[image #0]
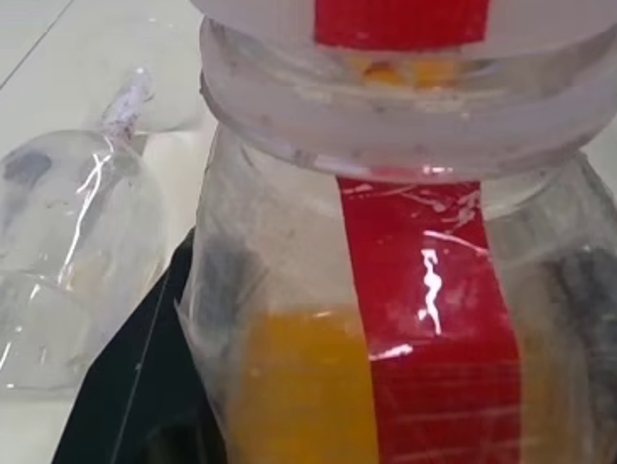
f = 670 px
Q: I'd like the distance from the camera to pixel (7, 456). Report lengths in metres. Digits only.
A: 0.22
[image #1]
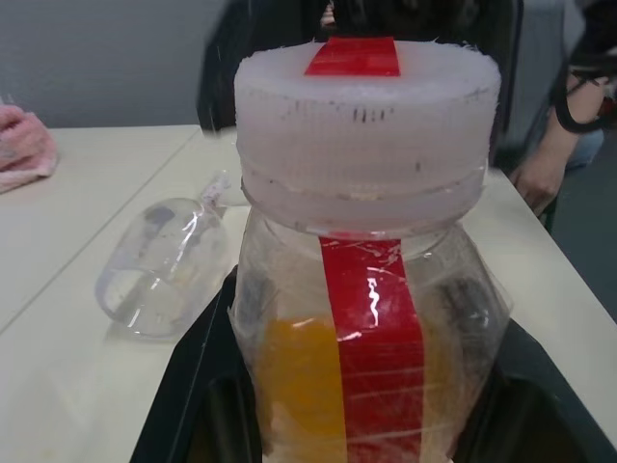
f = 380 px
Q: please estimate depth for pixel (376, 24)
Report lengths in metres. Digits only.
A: 0.11
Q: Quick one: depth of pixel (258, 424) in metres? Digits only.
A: 0.07
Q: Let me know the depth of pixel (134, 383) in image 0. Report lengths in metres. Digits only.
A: 0.06
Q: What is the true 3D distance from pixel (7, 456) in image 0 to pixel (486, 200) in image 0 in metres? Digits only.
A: 0.21
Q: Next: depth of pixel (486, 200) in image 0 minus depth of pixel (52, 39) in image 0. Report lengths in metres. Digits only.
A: -0.41
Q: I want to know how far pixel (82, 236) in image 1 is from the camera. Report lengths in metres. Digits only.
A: 0.34
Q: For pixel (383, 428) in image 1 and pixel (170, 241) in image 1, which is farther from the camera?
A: pixel (170, 241) in image 1
